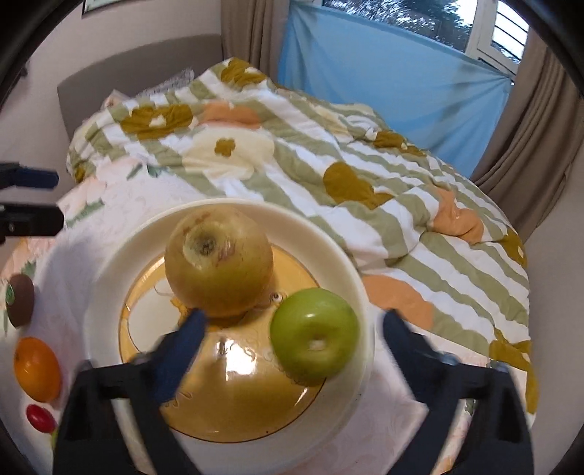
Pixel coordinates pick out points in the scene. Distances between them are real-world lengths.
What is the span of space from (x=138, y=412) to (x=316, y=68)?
1.525m

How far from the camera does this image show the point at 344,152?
704 millimetres

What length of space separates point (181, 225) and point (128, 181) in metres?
0.210

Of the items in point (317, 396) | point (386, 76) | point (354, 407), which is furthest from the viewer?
point (386, 76)

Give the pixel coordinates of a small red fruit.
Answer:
[40,418]

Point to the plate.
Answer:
(106, 285)

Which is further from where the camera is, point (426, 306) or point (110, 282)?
point (426, 306)

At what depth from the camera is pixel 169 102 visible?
2.357 ft

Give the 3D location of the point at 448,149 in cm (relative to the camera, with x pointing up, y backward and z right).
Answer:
(55.2, -92.9, 85.7)

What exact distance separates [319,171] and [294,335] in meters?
0.494

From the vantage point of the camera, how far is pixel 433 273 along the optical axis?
1.445 feet

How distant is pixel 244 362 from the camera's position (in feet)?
0.435

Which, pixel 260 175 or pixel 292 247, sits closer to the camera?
pixel 292 247

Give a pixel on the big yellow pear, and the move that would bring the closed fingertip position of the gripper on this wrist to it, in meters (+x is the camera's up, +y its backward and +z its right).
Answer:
(219, 264), offset (0.029, 0.017, -0.039)

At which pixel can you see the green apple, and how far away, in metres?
[315, 337], 0.108 metres

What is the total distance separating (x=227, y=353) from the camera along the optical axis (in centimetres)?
13.5

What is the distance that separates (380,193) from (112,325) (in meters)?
0.611

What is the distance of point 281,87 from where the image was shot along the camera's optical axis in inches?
39.74

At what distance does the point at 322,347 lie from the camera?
108 mm

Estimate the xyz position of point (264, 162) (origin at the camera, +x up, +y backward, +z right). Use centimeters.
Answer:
(23.5, -56.8, -7.5)

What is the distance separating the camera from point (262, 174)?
55.8cm
